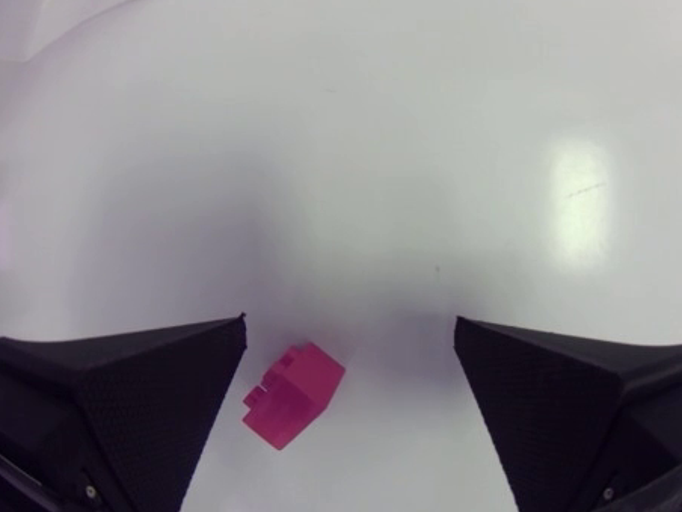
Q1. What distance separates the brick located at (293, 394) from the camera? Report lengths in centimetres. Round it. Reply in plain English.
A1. The range from the camera to the brick located at (293, 394) is 11 cm.

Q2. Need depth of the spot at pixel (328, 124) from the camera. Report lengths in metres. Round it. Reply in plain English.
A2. The distance between the lens and the spot at pixel (328, 124) is 0.13 m.

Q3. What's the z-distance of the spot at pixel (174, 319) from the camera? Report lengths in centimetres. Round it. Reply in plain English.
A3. In camera coordinates, the spot at pixel (174, 319) has a depth of 16 cm.

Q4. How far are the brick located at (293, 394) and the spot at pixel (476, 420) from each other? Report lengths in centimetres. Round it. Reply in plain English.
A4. Going straight from the brick located at (293, 394) to the spot at pixel (476, 420) covers 8 cm.

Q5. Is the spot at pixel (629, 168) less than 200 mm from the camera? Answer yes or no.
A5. yes

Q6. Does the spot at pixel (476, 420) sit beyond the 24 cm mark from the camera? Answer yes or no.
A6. no

